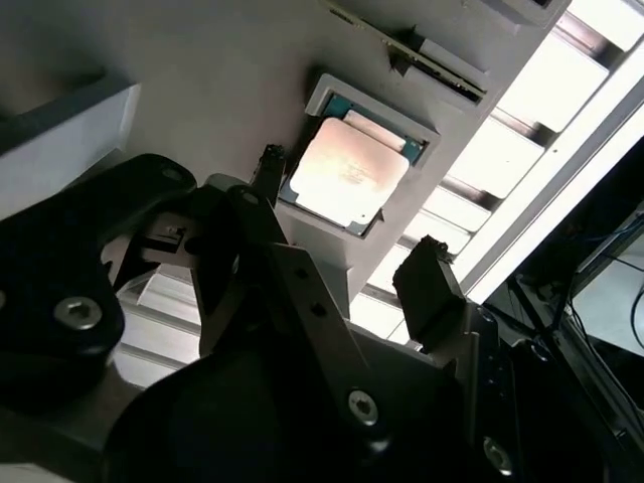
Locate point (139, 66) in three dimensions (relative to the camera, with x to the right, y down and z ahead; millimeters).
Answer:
(-76, -73, 167)

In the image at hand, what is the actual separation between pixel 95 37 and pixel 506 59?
16.9 cm

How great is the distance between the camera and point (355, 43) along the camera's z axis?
0.161 meters

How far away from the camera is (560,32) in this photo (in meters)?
0.165

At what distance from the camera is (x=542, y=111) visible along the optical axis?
0.600 ft

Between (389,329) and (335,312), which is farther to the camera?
(389,329)

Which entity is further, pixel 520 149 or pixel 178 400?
pixel 520 149

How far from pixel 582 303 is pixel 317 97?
1313 millimetres

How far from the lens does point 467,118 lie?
17.6cm

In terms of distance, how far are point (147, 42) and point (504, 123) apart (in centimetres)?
16.1

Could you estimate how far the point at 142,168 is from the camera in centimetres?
9.9

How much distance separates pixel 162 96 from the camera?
17.3cm

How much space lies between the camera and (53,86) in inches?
6.75

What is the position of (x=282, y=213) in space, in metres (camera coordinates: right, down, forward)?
(-0.019, -0.013, 0.205)

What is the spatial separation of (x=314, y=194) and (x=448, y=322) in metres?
0.087

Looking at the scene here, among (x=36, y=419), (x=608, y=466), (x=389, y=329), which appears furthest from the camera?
(x=389, y=329)

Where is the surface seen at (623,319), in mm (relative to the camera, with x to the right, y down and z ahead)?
(939, 248, 1223)

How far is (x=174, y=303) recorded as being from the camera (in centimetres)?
24.8

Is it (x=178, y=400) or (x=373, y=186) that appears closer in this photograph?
(x=178, y=400)

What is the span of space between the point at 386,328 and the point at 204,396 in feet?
0.689

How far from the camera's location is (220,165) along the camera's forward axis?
0.191 meters

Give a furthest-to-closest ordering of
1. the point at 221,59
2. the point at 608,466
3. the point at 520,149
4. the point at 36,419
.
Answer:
1. the point at 520,149
2. the point at 221,59
3. the point at 608,466
4. the point at 36,419

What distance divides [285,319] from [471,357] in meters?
0.045
